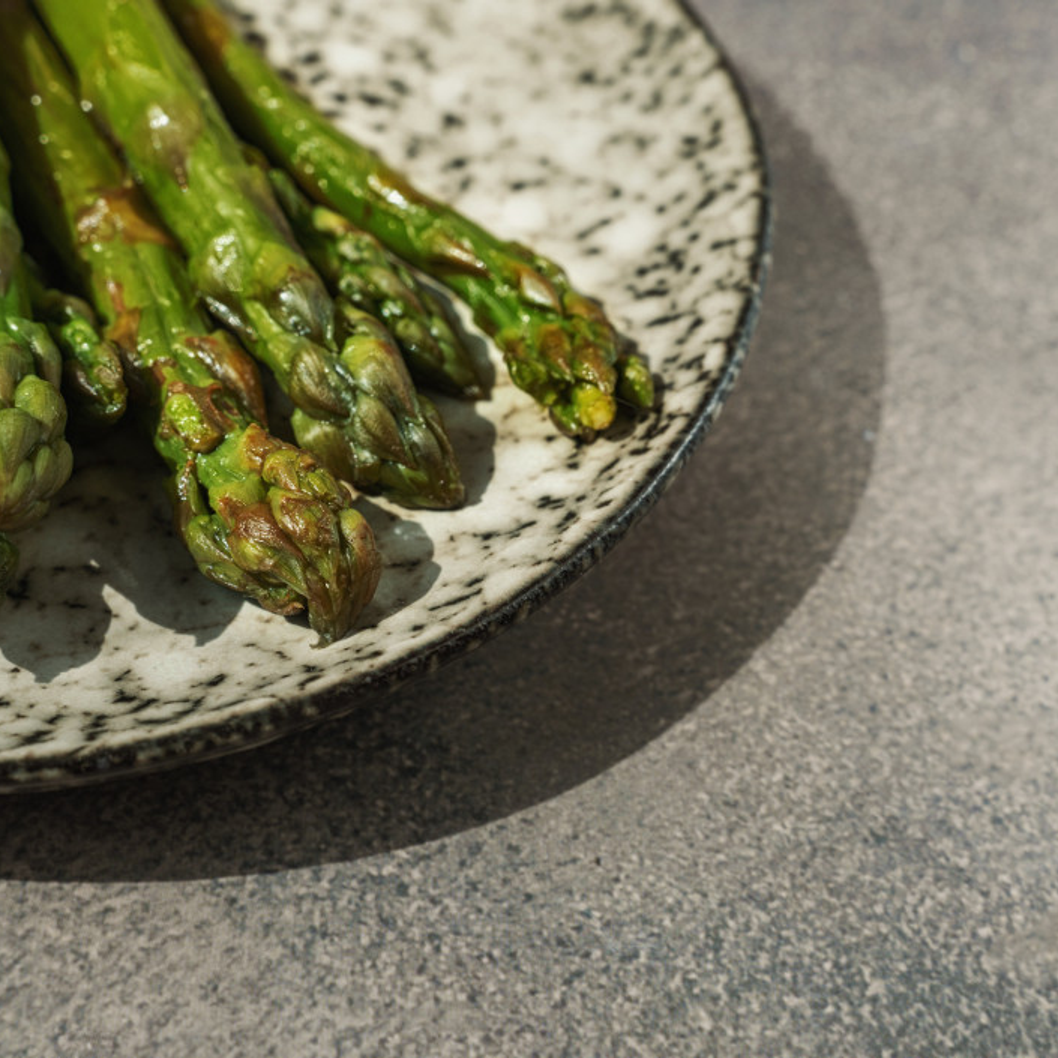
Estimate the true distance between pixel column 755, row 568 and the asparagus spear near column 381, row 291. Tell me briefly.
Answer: 8 cm or so.
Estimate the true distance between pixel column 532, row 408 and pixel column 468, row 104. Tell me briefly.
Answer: 9 cm or so.
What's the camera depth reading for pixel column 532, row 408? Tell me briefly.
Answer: Estimated at 31 cm.
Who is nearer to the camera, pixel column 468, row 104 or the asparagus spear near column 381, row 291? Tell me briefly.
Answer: The asparagus spear near column 381, row 291 is nearer.
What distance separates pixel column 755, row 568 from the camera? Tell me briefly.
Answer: Approximately 33 cm.
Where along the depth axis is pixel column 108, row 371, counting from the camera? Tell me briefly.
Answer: 29 cm or so.
